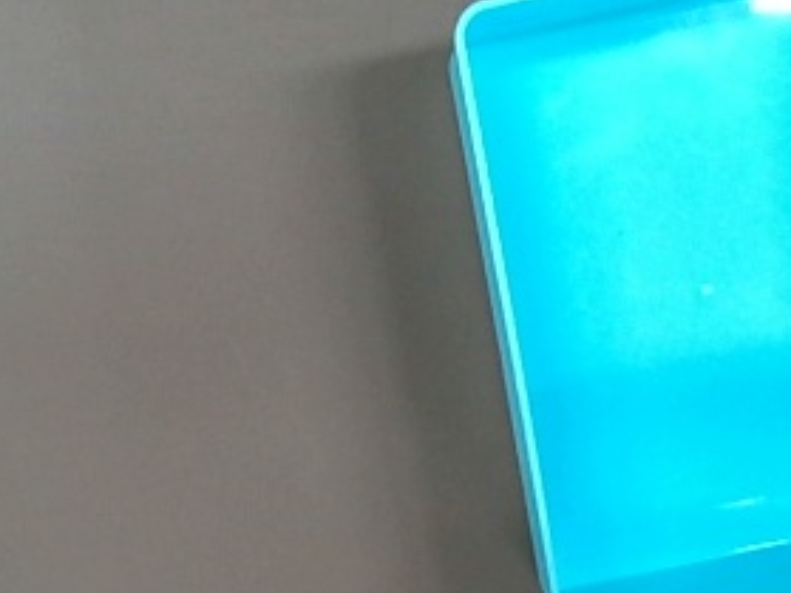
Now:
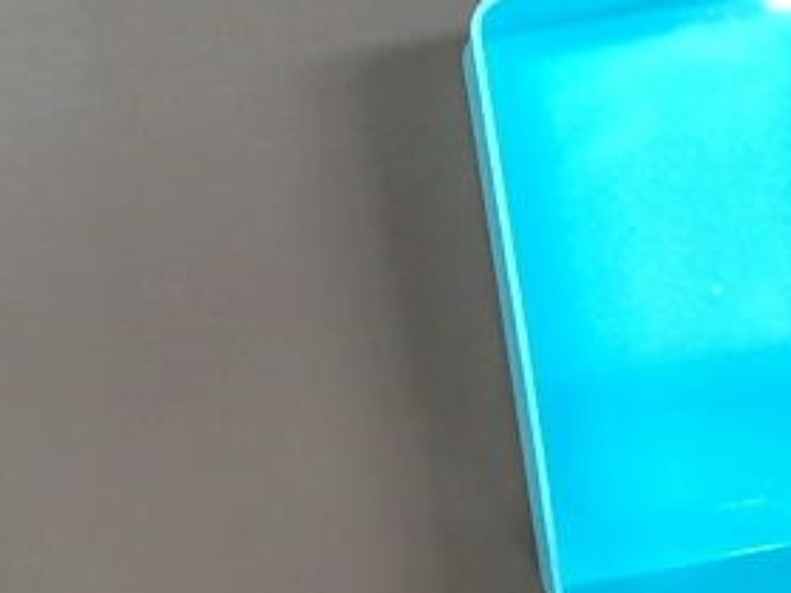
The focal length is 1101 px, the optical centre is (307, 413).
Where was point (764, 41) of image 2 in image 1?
[747, 43]
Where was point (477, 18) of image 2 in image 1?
[461, 27]
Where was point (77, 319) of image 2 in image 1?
[74, 332]
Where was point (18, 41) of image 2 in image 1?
[10, 59]
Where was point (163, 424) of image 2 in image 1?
[160, 434]
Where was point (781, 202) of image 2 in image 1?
[768, 203]
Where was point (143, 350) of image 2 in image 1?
[139, 362]
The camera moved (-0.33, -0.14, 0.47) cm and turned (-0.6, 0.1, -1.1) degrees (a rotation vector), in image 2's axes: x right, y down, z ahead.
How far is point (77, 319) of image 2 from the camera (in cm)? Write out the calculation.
Same point in image 1: (74, 332)
Lens distortion: small
With the camera's turn undone = (74, 332) rotated by (0.6, -0.1, 1.1) degrees = (74, 316)
Shift in x = 74 - 77 = -3 px, too small to triangulate
Estimated depth ≈ 58.2 cm
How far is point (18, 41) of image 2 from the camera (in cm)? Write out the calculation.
Same point in image 1: (10, 59)
Lens distortion: small
With the camera's turn undone = (10, 59) rotated by (0.6, -0.1, 1.1) degrees = (14, 40)
Shift in x = 14 - 18 = -4 px, too small to triangulate
Estimated depth ≈ 55.1 cm
